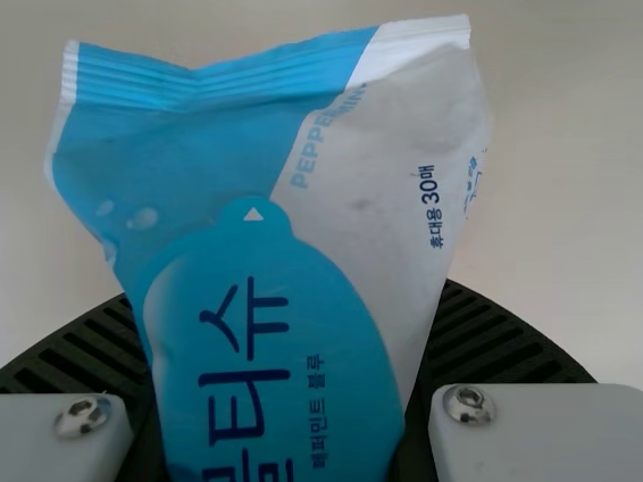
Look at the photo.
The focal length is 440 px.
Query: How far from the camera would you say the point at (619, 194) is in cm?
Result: 23.2 centimetres
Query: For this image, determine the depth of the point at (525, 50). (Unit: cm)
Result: 21.9 centimetres
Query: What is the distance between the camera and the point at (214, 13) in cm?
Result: 20.4 centimetres
